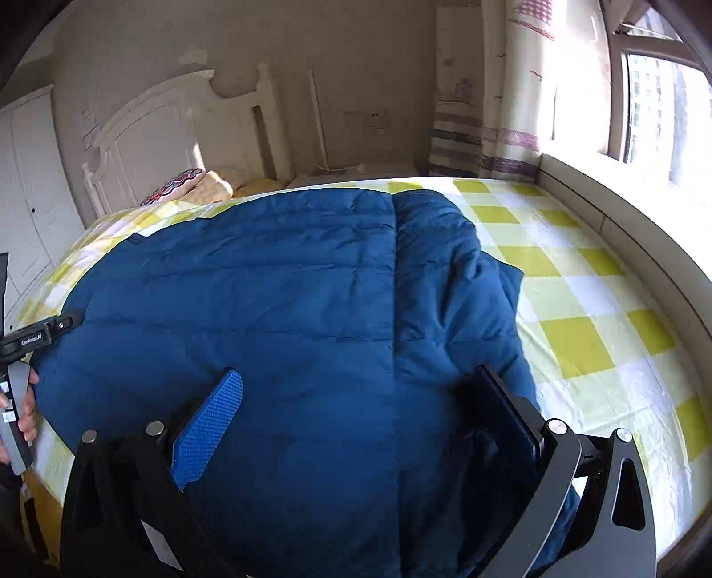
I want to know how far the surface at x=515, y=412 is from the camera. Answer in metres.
~0.074m.
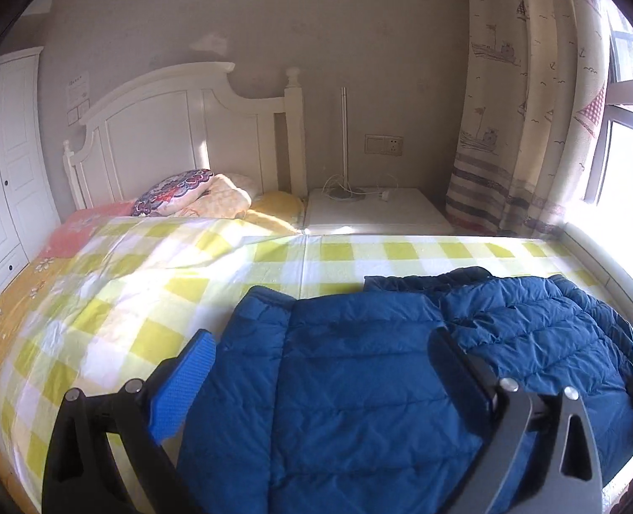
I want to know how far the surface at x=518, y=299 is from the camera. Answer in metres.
~0.243m.
